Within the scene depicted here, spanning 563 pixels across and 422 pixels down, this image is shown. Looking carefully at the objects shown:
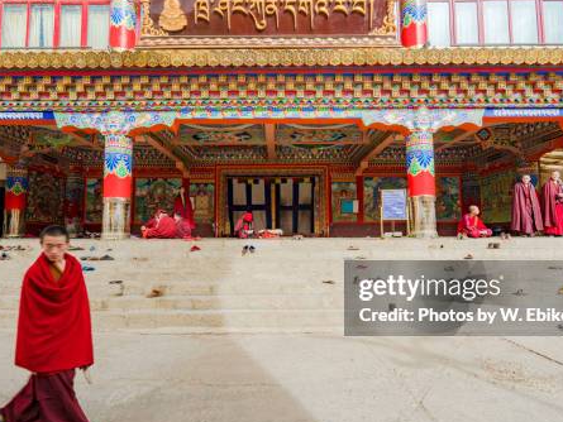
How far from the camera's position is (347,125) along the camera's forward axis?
34.1 feet

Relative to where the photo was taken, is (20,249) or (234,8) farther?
(234,8)

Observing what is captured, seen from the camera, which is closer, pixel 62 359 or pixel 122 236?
pixel 62 359

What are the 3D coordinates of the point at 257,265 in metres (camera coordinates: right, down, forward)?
(-0.34, 0.78, 6.11)

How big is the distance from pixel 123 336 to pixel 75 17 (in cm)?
857

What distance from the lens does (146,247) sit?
22.3 feet

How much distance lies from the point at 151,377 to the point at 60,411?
1.13m

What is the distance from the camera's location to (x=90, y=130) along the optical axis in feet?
27.3

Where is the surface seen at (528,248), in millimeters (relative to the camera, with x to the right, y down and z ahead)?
(3821, 579, 6738)

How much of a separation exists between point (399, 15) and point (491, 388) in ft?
29.9

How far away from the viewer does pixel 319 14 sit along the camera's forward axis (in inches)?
381

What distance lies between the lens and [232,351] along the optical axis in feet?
13.2

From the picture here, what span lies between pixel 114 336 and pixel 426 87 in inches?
269

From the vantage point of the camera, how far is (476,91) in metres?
8.24

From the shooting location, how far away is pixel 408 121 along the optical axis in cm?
829

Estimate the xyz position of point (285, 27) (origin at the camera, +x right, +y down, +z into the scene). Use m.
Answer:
(0.08, -4.14, 9.70)

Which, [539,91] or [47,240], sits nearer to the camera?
[47,240]

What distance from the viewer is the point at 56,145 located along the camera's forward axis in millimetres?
11368

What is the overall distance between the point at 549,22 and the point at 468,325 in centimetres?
857

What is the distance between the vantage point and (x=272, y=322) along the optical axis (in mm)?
5007

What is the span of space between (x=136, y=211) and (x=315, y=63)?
7578 mm

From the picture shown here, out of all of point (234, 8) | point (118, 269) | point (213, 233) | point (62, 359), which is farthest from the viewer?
point (213, 233)

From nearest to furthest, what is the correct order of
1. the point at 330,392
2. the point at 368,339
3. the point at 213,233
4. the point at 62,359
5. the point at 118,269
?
the point at 62,359 → the point at 330,392 → the point at 368,339 → the point at 118,269 → the point at 213,233
